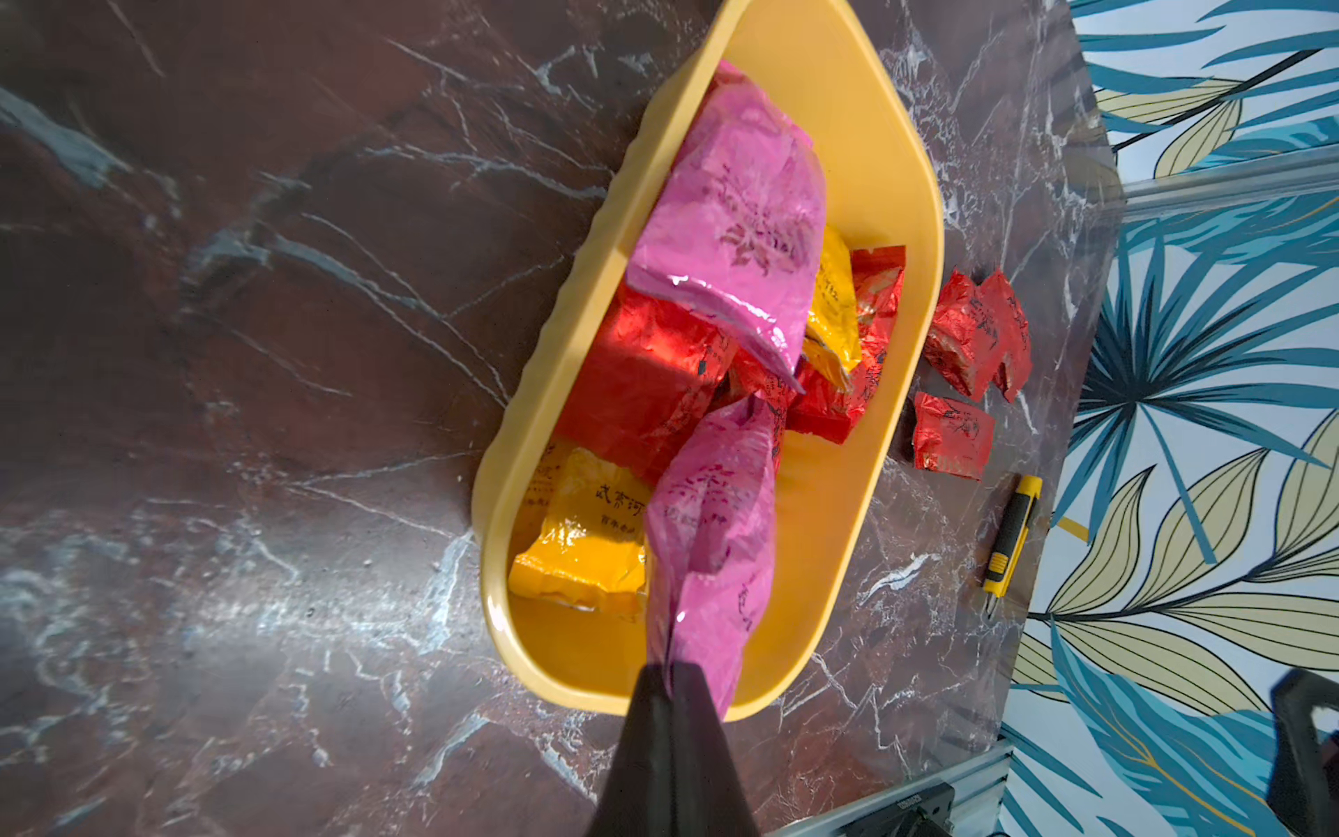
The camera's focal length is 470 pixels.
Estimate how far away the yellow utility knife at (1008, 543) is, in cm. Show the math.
Actual span ≈ 15.1 cm
Edge pixels: (985, 614), (1031, 475)
Span in the image = √((1031 − 985)² + (614 − 475)²) = 146 px
Depth = focal length × actual span / span in the image = 470 × 15.1 / 146 = 48.6 cm
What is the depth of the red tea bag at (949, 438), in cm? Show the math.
Actual span ≈ 5.2 cm
Edge pixels: (943, 472), (957, 401)
Span in the image = √((957 − 943)² + (472 − 401)²) = 72 px
Depth = focal length × actual span / span in the image = 470 × 5.2 / 72 = 33.9 cm
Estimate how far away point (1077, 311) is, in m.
0.58
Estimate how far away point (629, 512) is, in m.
0.17
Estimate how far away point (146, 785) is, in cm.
13.6
